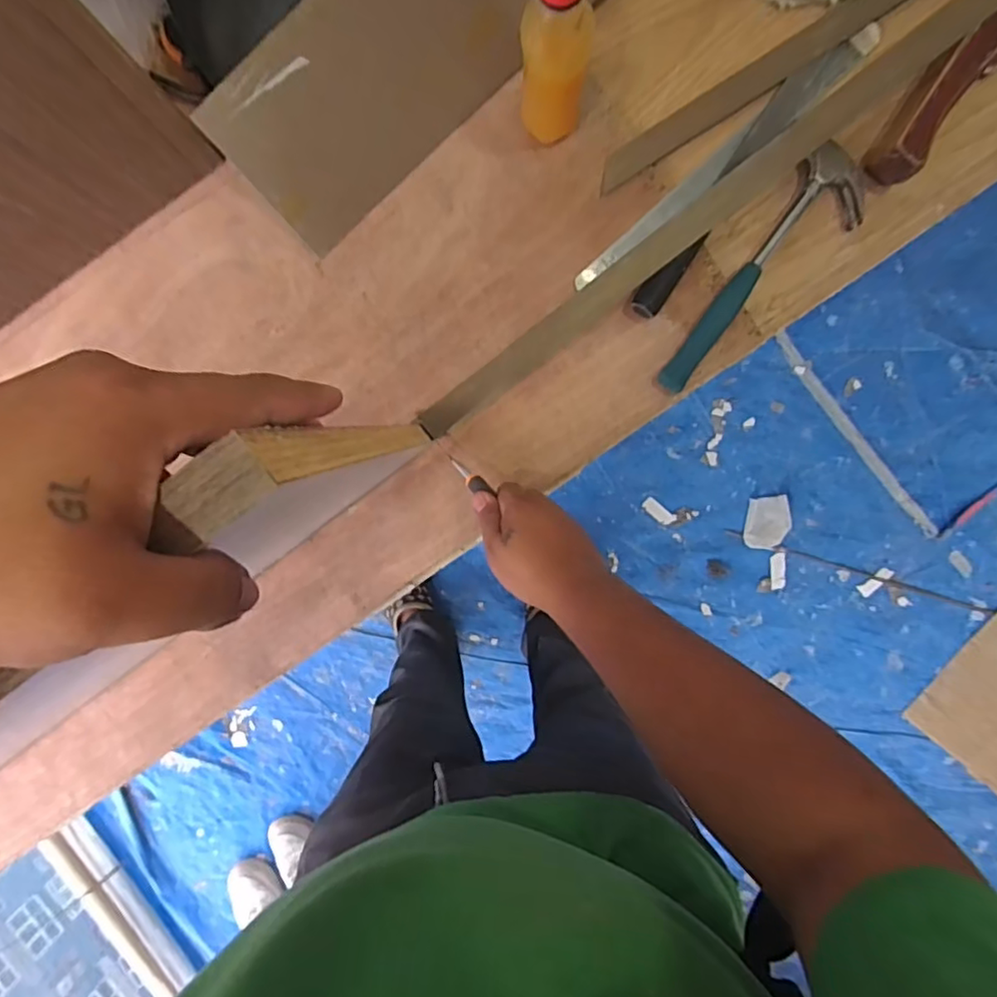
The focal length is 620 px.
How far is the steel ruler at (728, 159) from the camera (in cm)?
55.0
